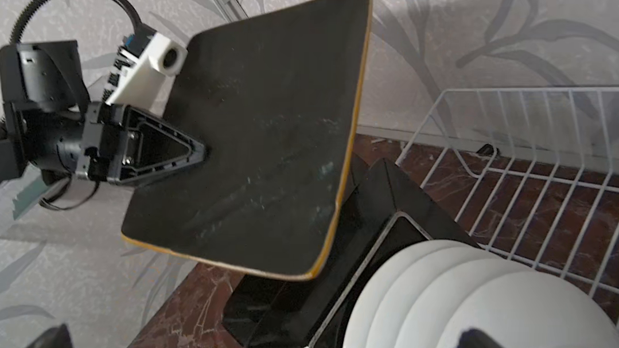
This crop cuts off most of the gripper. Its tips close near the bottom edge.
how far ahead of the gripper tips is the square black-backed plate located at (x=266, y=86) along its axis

23.8 cm

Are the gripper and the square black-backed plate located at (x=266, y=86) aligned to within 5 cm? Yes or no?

yes

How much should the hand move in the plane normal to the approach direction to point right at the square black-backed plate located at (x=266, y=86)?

right: 1.1 cm, down: 3.1 cm

